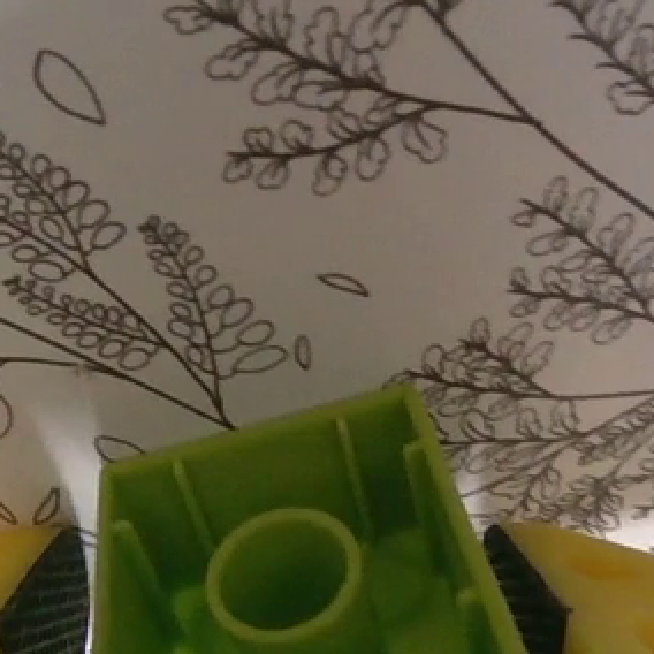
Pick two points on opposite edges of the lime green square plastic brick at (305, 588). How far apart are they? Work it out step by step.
Real size ≈ 3.3 cm
Opposite edges: (95, 588), (496, 588)
Size in pixels = 496 − 95 = 401 px
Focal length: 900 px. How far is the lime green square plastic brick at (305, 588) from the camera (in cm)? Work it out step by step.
Depth = focal length × real size ÷ size in pixels = 900 × 3.3 ÷ 401 = 7.4 cm
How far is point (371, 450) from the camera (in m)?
0.085
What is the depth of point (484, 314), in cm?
8.4
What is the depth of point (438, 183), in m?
0.076
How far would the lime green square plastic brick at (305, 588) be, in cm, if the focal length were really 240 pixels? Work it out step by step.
Depth = focal length × real size ÷ size in pixels = 240 × 3.3 ÷ 401 = 2.0 cm
